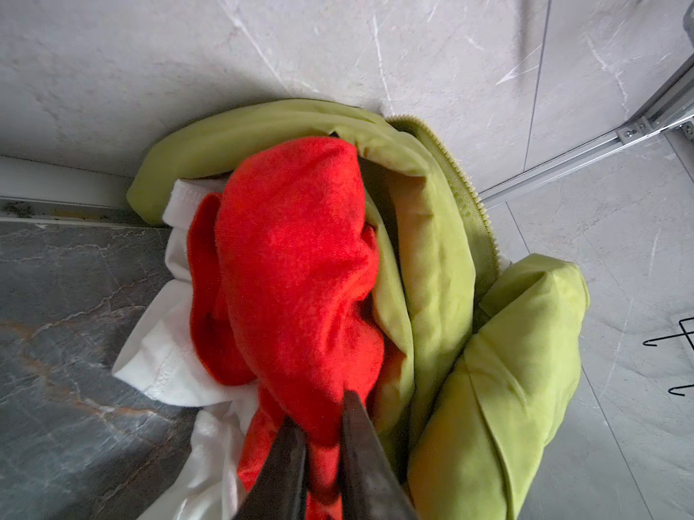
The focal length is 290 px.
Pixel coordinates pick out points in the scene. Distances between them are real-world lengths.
How far would I have to move to get from the spot at column 531, row 209 to the spot at column 94, row 42 in a straight line? Use a full sentence.
The straight-line distance between the spot at column 531, row 209 and the spot at column 94, row 42 is 718mm.

What depth does the camera see the spot at column 94, row 42 at? Use a full sentence.
The z-distance from the camera to the spot at column 94, row 42 is 96mm.

Measure how much further back the spot at column 471, row 34 is relative to the spot at column 539, row 284. Use a full sentence.
Taking the spot at column 539, row 284 as the reference, the spot at column 471, row 34 is farther away by 25mm.

How far is the spot at column 476, row 471 to the spot at column 602, row 388? Reply in plain English.
Straight-line distance, the spot at column 476, row 471 to the spot at column 602, row 388: 667mm.

The spot at column 531, row 209: how much farther than the spot at column 476, row 471? Use a full sentence.
The camera's distance to the spot at column 531, row 209 is greater than its distance to the spot at column 476, row 471 by 519mm.

The spot at column 602, row 388 is how far from the camera? Use a full sentence.
Relative to the camera, the spot at column 602, row 388 sits at a depth of 601mm.

how far away is the spot at column 188, row 145 from the camera in this shot
Use a full sentence.
The distance from the camera to the spot at column 188, row 145 is 131mm.

Any idea how far the spot at column 471, row 34 is from the spot at column 188, row 145? Use a full sentence.
The real-world distance between the spot at column 471, row 34 and the spot at column 188, row 145 is approximately 171mm.

